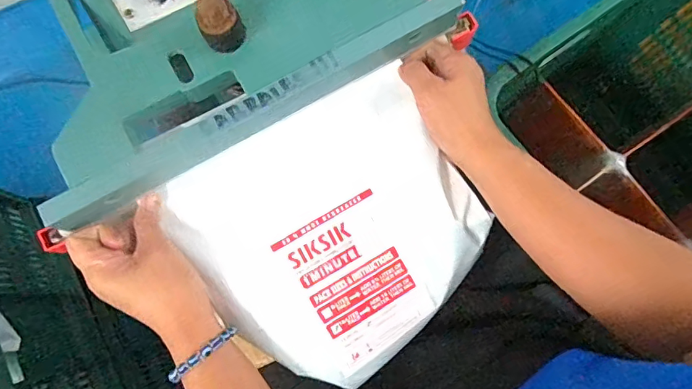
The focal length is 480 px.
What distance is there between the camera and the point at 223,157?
413mm

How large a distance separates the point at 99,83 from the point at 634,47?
763 mm

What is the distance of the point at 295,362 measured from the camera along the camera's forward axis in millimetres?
386

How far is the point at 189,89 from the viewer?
36.5 cm

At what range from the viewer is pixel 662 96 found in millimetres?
751

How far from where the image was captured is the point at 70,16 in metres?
0.373

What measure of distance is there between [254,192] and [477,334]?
0.240 meters

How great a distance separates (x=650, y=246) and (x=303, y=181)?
0.880ft

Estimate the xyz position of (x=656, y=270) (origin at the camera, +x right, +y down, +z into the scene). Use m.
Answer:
(0.218, 0.054, 0.334)

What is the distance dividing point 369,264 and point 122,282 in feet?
0.624

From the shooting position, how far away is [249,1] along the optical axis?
384 mm

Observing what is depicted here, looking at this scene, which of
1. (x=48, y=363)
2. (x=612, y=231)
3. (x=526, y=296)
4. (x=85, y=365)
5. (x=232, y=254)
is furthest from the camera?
(x=85, y=365)

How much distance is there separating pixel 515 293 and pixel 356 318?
0.515 ft

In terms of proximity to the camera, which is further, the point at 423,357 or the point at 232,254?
the point at 423,357

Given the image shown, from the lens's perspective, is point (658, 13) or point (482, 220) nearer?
point (482, 220)

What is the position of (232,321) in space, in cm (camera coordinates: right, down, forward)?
(-9.3, 10.4, 39.1)

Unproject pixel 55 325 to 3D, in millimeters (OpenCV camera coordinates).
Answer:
(-391, 177, 644)

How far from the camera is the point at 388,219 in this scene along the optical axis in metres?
0.397

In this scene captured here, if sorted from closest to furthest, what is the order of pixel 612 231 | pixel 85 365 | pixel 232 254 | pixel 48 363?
pixel 612 231 < pixel 232 254 < pixel 48 363 < pixel 85 365

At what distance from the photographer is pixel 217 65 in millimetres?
368

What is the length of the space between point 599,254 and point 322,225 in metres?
0.211

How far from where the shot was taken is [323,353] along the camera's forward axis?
38.7 centimetres

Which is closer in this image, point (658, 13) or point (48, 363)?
point (48, 363)
